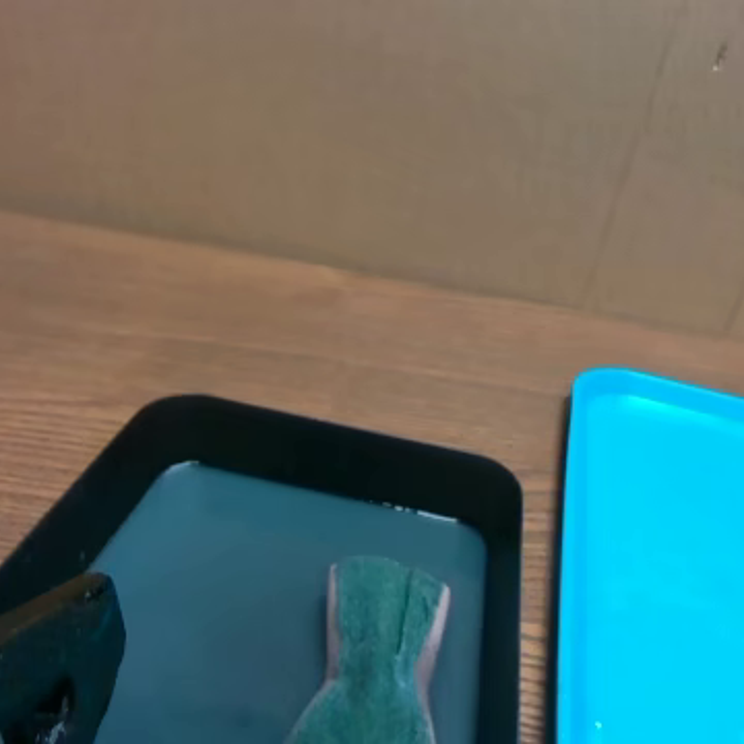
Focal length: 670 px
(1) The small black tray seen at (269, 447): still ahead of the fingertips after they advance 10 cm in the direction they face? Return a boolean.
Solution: true
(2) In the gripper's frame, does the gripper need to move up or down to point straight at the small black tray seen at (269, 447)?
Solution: down
